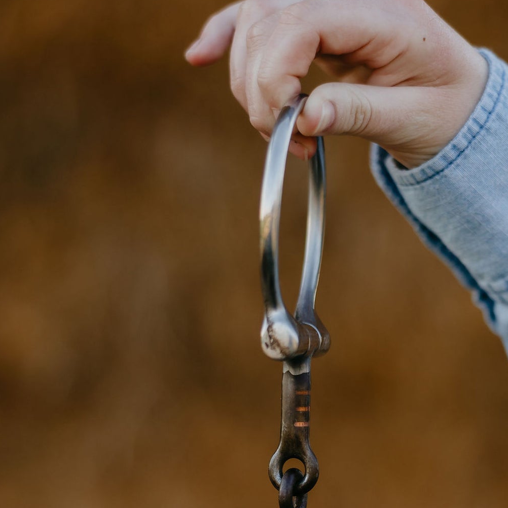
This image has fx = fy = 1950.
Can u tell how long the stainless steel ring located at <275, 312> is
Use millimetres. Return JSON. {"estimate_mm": 77}
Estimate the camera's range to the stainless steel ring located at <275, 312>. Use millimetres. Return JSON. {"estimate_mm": 589}
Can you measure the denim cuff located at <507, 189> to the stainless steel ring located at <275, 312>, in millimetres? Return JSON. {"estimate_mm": 115}
